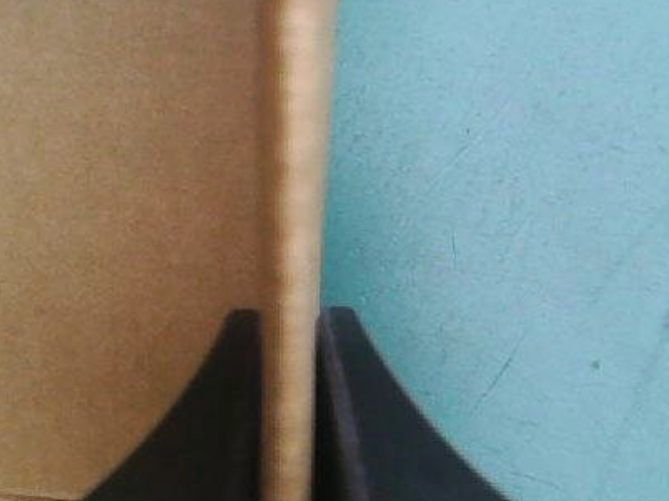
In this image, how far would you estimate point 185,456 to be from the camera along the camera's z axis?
0.083 metres

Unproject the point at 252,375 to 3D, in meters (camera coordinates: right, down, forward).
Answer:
(-0.010, 0.015, 0.099)

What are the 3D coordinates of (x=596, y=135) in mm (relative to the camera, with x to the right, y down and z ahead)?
(121, -54, 386)

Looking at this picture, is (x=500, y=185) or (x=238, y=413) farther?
(x=500, y=185)

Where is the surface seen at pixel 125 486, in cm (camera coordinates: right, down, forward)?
(-1.9, 2.1, 7.7)

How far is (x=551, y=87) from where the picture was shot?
39.0 centimetres

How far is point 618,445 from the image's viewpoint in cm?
37.1

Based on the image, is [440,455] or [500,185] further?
[500,185]

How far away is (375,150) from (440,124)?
3.3 centimetres

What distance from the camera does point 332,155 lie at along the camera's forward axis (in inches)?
15.33

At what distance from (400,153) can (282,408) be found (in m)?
0.303

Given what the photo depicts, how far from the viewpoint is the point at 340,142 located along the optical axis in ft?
1.280

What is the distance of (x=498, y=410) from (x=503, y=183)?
0.100 meters

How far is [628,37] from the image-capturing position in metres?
0.391

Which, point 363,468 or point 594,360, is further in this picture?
point 594,360

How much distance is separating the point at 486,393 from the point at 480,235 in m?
0.069

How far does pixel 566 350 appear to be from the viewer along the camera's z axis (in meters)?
0.376

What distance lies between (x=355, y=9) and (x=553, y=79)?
0.329 ft

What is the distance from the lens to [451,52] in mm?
393

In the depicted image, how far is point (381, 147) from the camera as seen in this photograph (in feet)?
1.277
